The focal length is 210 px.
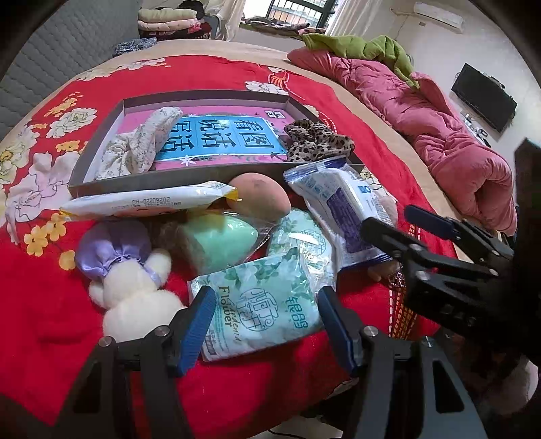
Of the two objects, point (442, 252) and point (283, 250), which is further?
point (442, 252)

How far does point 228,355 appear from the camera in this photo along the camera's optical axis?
0.102 meters

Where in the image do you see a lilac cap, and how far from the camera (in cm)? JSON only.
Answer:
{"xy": [115, 246], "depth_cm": 10.5}

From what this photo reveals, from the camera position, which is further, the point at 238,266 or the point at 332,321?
the point at 238,266

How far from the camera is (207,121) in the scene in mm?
254

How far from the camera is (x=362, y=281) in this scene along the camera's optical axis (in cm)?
17.3

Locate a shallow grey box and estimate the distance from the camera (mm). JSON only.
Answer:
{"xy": [189, 179], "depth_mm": 151}

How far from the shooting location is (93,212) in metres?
0.086

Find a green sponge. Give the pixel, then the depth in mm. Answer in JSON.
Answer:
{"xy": [216, 241], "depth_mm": 127}

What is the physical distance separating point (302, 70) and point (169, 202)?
1026 millimetres

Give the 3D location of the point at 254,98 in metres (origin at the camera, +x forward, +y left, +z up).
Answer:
(0.311, 0.024, 0.247)

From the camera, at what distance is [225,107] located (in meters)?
0.299

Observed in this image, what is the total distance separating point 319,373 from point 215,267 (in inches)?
4.24

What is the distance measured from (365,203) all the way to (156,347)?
16.5cm

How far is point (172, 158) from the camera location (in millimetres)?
192

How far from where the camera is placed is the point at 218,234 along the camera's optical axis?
5.09 inches

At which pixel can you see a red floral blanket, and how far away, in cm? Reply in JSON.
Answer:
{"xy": [304, 388], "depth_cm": 11.6}

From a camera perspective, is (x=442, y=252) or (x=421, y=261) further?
(x=442, y=252)

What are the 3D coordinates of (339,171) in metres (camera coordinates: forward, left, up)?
(0.164, -0.061, 0.055)

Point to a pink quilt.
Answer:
(450, 149)

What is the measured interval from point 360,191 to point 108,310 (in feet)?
0.656

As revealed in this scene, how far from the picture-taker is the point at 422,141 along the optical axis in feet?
1.686

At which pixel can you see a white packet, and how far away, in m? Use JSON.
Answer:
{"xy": [135, 204], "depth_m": 0.096}
